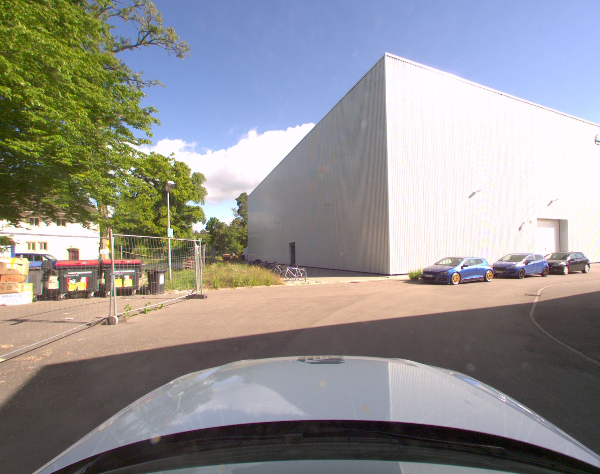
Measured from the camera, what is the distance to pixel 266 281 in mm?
14457

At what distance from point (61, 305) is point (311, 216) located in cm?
2290

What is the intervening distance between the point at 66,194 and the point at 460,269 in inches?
675

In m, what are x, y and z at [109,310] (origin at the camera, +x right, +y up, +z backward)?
(-5.27, -2.02, -8.08)

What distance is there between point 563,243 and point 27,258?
38.2 meters

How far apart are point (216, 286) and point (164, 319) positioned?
21.7ft

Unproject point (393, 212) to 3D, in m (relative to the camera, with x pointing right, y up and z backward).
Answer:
(6.15, 1.60, -18.10)

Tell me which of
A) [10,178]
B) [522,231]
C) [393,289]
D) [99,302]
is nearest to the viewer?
[99,302]

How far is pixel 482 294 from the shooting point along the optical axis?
10274 mm

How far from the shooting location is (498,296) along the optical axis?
9848 millimetres

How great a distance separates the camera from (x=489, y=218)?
21.4 m

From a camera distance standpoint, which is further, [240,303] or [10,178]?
[10,178]

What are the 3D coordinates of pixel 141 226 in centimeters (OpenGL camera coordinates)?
(-2420, 152, -4502)

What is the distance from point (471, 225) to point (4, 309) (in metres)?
24.9

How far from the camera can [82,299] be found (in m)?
10.6

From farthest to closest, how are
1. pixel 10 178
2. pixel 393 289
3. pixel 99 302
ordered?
pixel 10 178
pixel 393 289
pixel 99 302

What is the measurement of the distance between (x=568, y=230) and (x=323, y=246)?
23.5m

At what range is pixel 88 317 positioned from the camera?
23.8ft

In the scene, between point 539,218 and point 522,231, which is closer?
point 522,231

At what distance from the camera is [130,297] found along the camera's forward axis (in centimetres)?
1095

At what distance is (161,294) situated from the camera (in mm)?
11778

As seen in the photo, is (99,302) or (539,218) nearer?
(99,302)

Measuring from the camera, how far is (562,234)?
25774 millimetres
